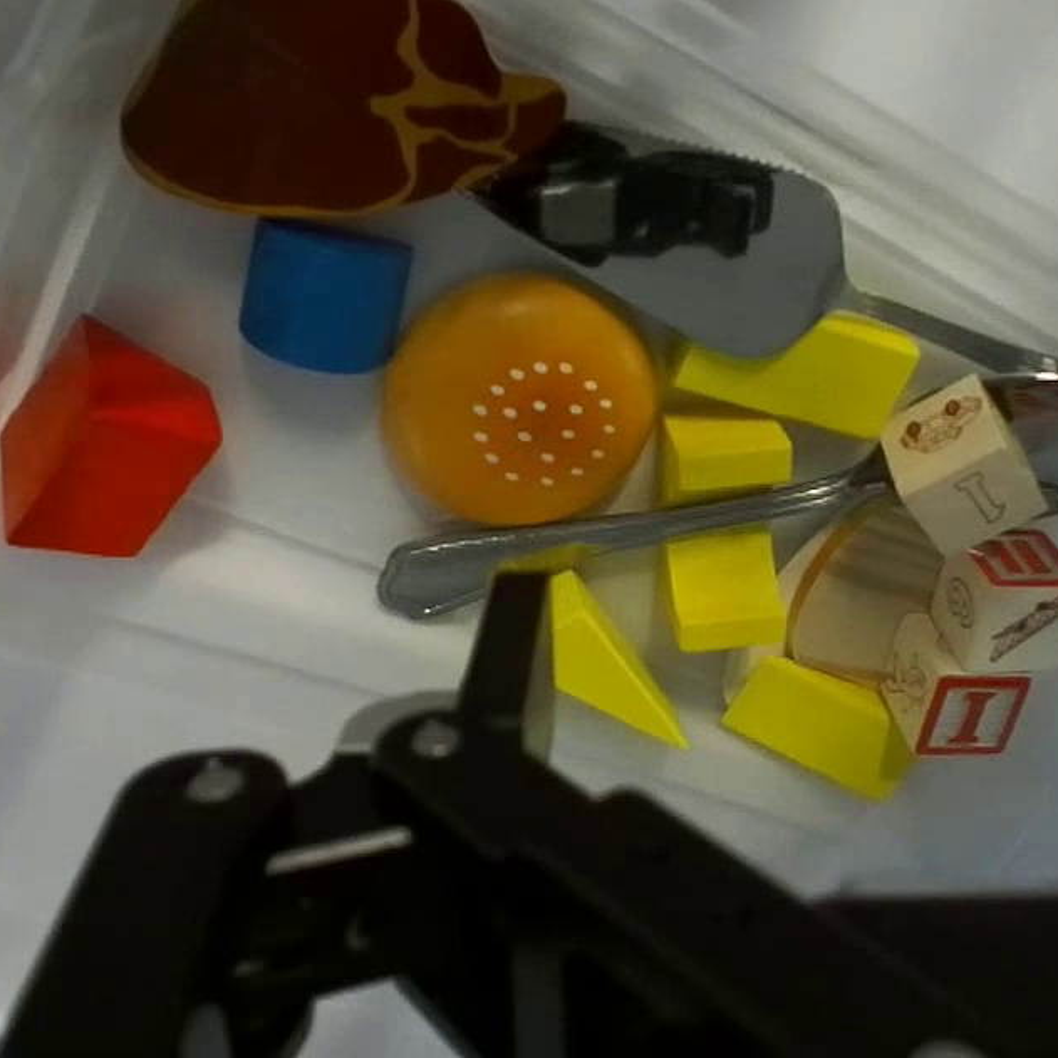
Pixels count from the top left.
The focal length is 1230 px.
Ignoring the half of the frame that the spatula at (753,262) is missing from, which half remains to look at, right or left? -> right
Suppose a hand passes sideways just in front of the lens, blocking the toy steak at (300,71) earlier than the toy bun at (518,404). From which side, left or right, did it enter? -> left
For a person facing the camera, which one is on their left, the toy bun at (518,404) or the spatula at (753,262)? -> the spatula
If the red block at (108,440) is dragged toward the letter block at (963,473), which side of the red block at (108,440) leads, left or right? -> right
